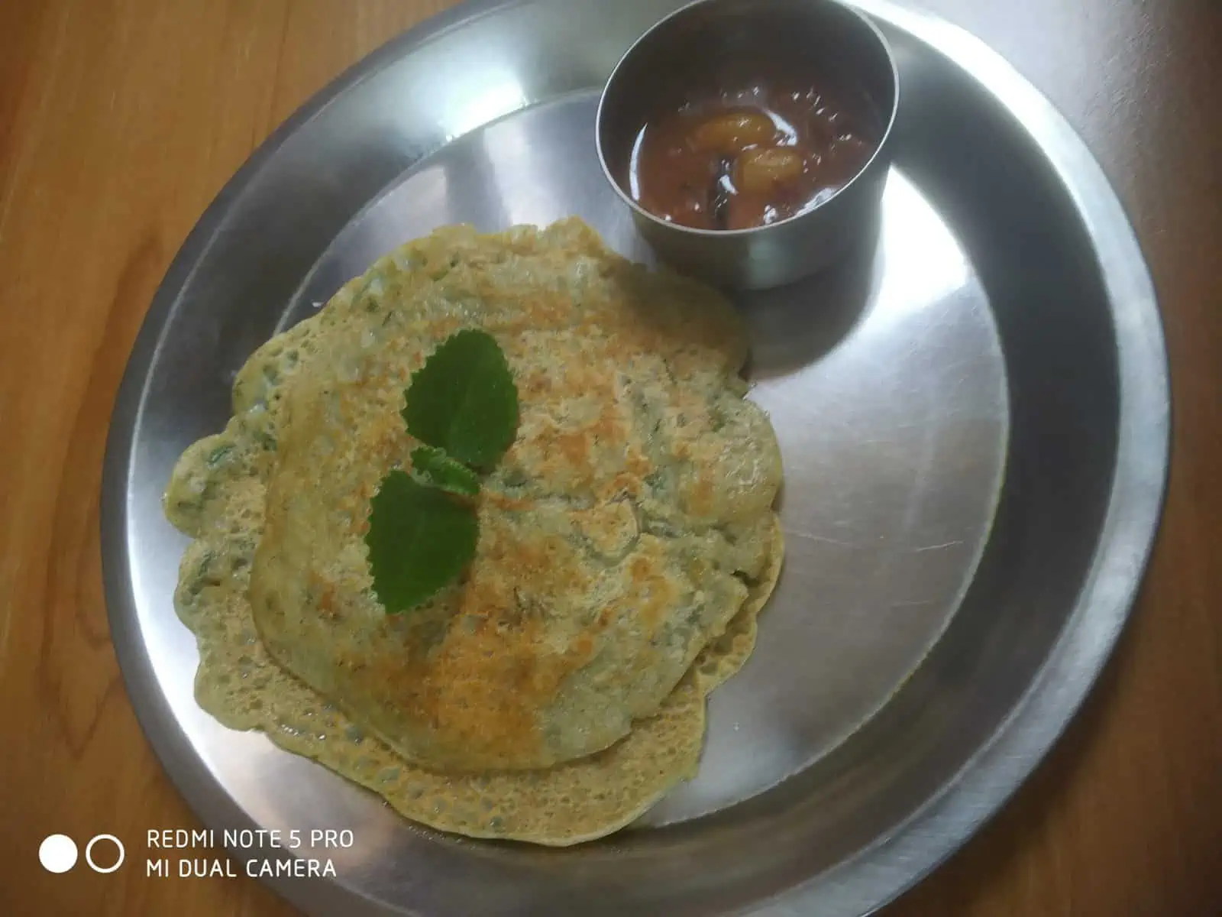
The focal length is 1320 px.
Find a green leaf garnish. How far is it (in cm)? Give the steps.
Location: (441, 471)
Edge pixels: (395, 613), (486, 334)
Size in the image = √((486 − 395)² + (613 − 334)²) = 293 px
True size ≈ 7.5 cm
Distance from the camera = focal length × true size ÷ size in the image = 1320 × 7.5 ÷ 293 = 33.8 cm
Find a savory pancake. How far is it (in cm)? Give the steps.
Location: (553, 548)
Edge pixels: (284, 743), (728, 309)
Size in the image = √((728 − 284)² + (743 − 309)²) = 621 px
True size ≈ 16.4 cm
Distance from the camera = focal length × true size ÷ size in the image = 1320 × 16.4 ÷ 621 = 34.9 cm
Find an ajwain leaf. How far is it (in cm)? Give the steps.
Location: (417, 541)
Edge pixels: (405, 610), (425, 486)
Size in the image = √((425 − 405)² + (610 − 486)²) = 126 px
True size ≈ 3.2 cm
Distance from the camera = focal length × true size ÷ size in the image = 1320 × 3.2 ÷ 126 = 33.5 cm
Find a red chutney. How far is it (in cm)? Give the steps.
Location: (751, 150)
Edge pixels: (628, 177), (873, 121)
Size in the image = √((873 − 628)² + (177 − 121)²) = 251 px
True size ≈ 6.8 cm
Distance from the camera = focal length × true size ÷ size in the image = 1320 × 6.8 ÷ 251 = 35.8 cm
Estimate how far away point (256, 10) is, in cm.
45.9
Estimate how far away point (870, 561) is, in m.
0.345
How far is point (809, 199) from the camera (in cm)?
34.9
